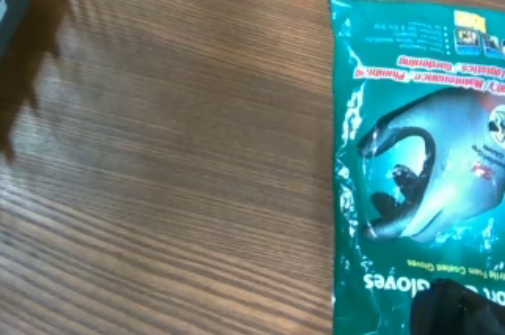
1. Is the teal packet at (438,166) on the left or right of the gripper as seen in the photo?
Right.
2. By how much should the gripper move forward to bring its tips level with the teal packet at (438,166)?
189 mm.
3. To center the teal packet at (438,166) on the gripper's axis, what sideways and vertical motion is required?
Right by 153 mm / down by 81 mm.
